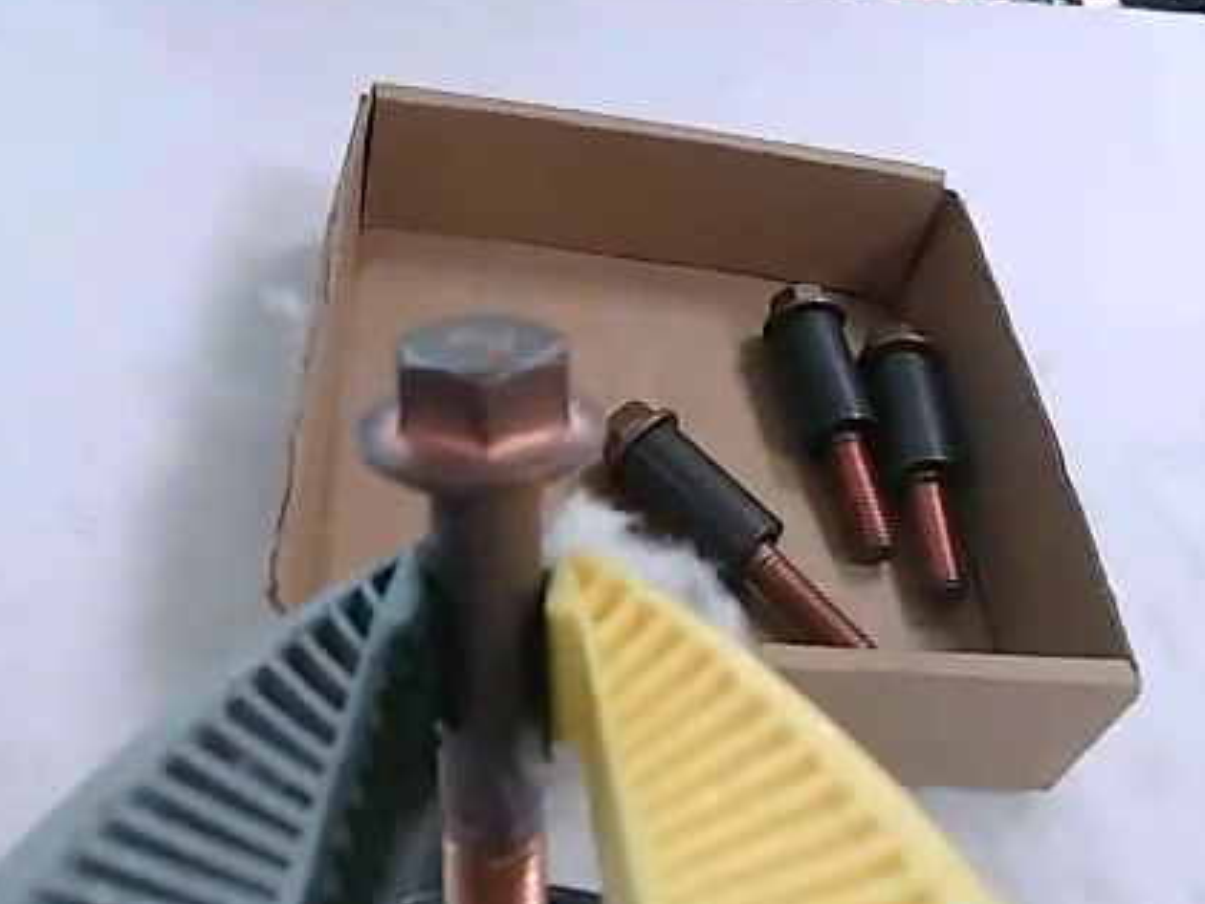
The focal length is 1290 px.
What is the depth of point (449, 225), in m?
0.35
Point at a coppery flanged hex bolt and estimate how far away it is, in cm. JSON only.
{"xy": [486, 426], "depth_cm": 10.7}
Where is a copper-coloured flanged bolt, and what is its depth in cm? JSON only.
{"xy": [658, 469], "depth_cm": 29.4}
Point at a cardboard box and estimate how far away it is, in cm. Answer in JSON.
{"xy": [644, 239], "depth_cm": 35.6}
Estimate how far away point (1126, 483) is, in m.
0.34
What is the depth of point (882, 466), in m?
0.32
